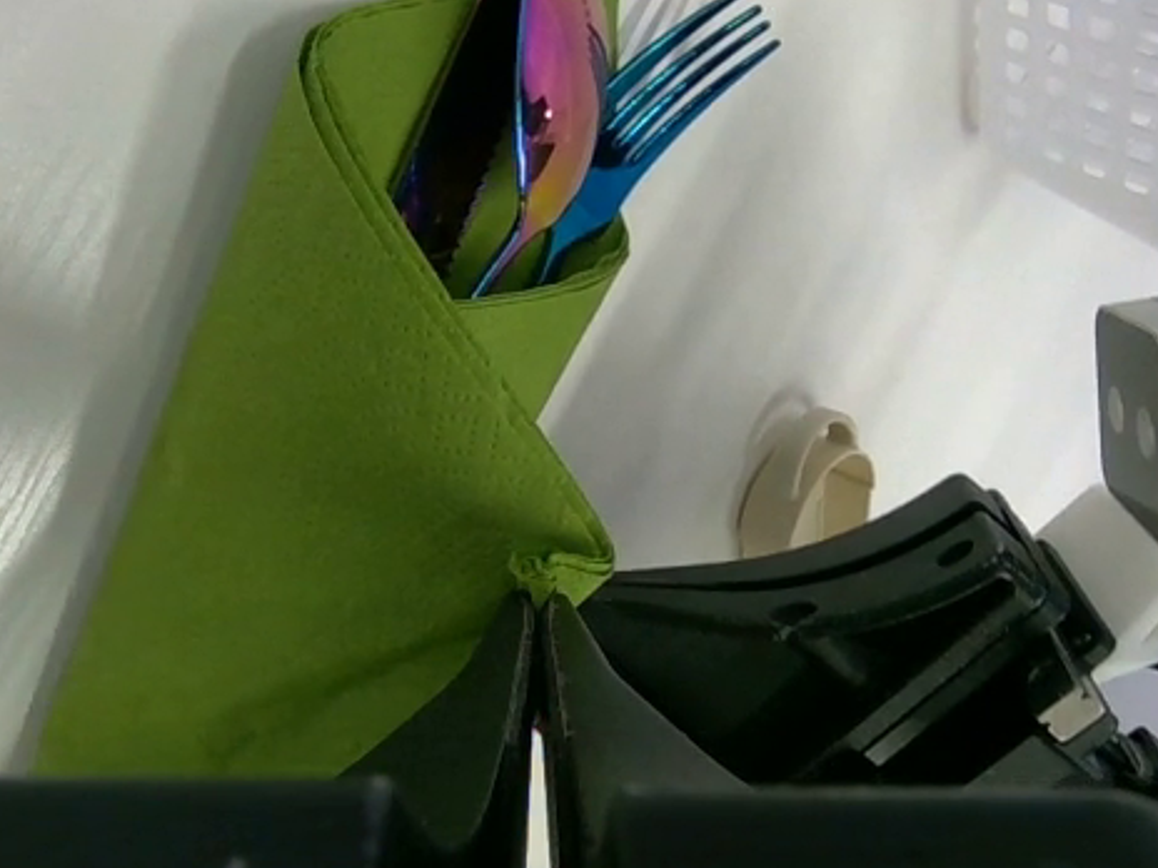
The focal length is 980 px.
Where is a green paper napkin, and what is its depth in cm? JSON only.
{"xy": [355, 482], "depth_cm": 15.4}
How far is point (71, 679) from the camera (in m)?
0.17
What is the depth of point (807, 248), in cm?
27.7
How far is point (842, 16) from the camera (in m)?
0.25
